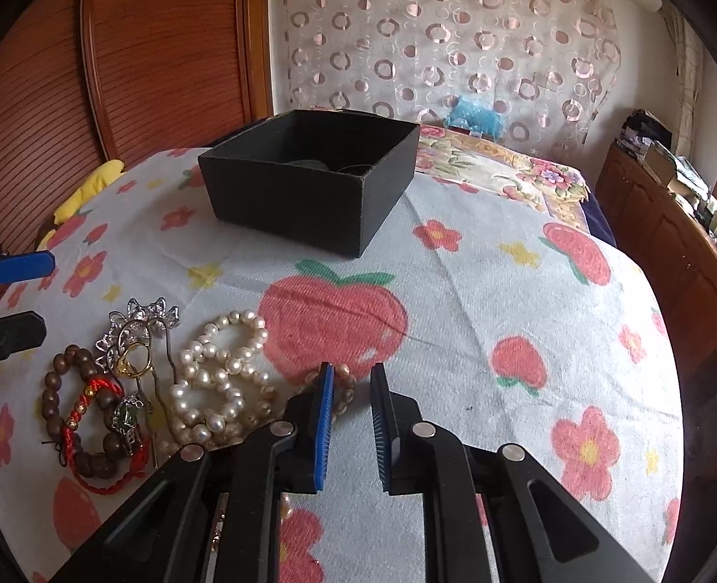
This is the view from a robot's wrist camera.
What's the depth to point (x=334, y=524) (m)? 0.086
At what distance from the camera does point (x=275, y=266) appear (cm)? 17.5
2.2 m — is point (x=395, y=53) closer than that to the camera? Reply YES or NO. YES
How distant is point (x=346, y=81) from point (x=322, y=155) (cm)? 195.8
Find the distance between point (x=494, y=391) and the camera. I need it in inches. 4.9
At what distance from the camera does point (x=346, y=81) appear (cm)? 167.2
